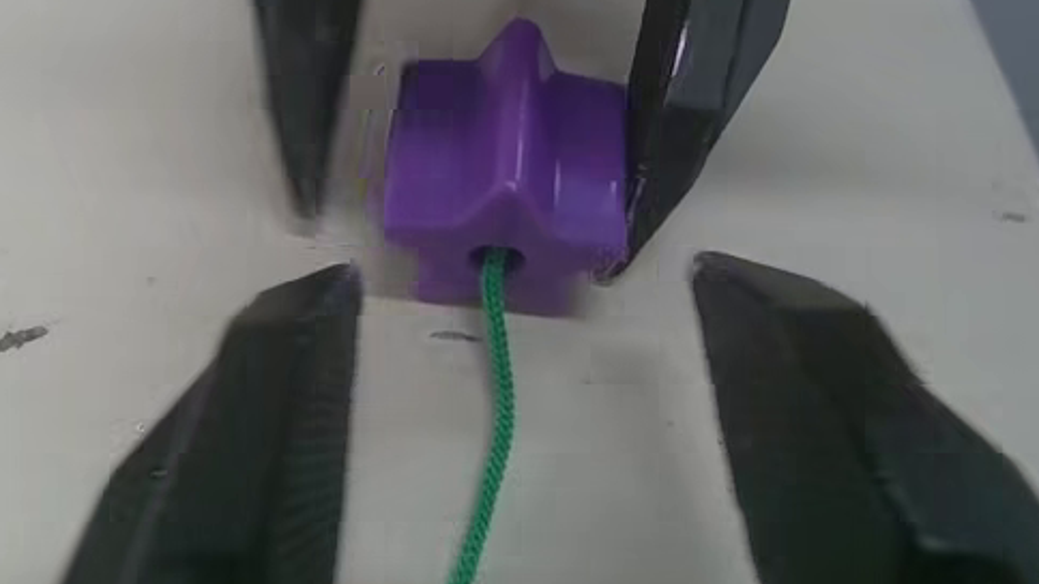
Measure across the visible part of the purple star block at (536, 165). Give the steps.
Real size ≈ 3.2 cm
Edges: (385, 165), (625, 165)
Apparent size = 625 - 385 = 240 px
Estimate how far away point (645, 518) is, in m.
0.10
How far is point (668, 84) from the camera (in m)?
0.11
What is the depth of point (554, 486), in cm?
10.6
